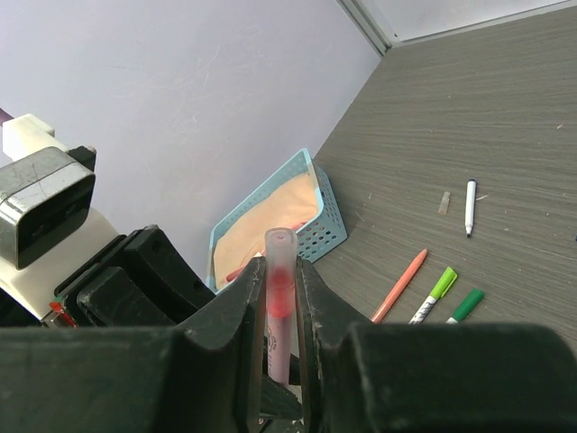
Prompt: The light green cap located at 449,275 would vanish from the frame earliest under a pan in which direction, right or left?
Response: left

Prompt: Which direction in the picture, right or left, would the light green cap located at 449,275 travel if it were pushed directly away from the gripper?
Response: right

